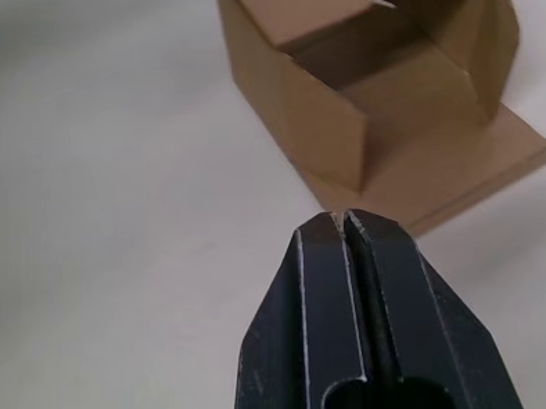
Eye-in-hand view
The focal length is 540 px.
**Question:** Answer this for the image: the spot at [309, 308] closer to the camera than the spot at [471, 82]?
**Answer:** Yes

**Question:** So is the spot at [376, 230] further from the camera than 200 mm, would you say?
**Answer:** No

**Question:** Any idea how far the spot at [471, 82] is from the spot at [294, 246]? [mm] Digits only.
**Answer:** 214

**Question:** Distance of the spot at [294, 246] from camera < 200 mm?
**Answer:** Yes

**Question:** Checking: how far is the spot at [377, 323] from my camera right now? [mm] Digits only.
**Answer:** 64

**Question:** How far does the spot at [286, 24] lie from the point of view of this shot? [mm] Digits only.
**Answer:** 210

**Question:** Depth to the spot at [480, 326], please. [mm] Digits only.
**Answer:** 67

